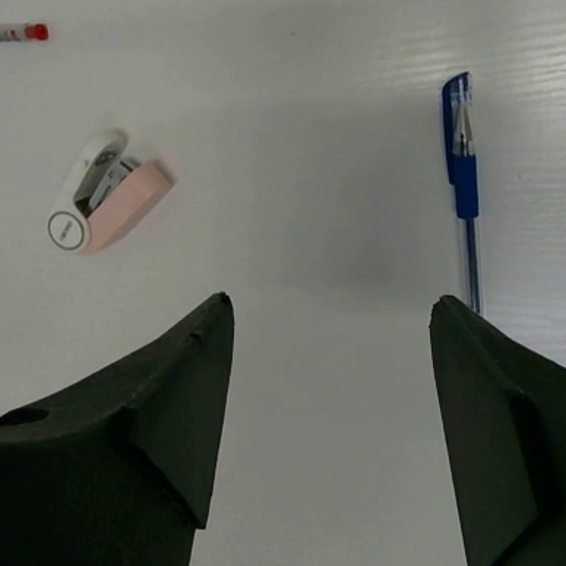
Prompt: Could the gripper sweep through the whole right half of the photo and hit the pink stapler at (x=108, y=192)?
Response: no

Prompt: Which side of the pink stapler do I nudge, right or left, so it ends up closer to the middle of the image?
Response: left

